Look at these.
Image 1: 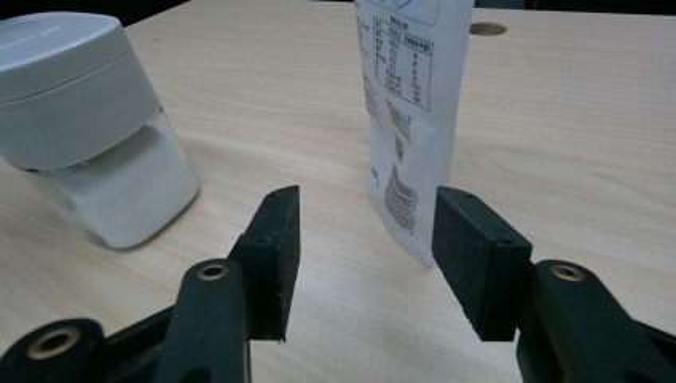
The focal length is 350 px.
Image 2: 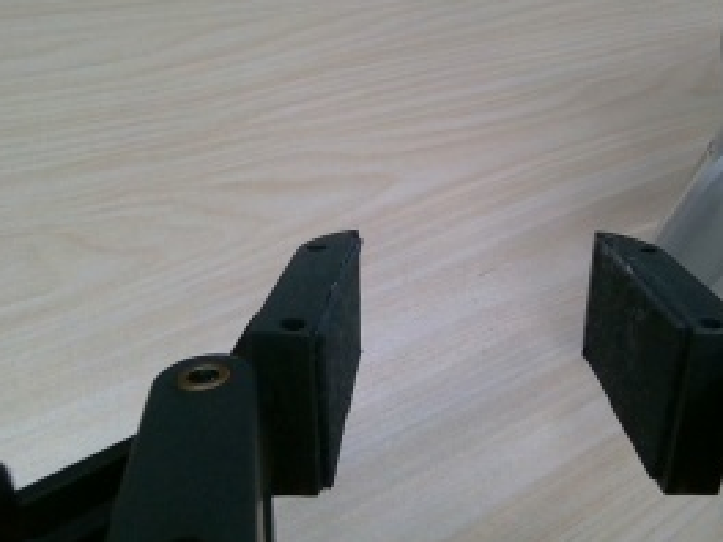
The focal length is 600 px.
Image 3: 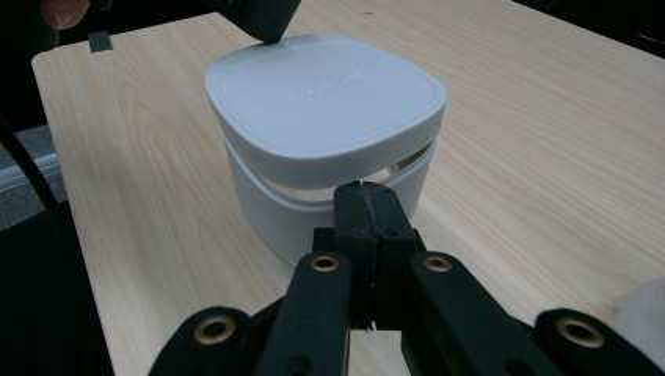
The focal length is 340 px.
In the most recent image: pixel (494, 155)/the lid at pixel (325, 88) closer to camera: The lid at pixel (325, 88).
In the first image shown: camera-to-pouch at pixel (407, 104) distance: 5.5 inches.
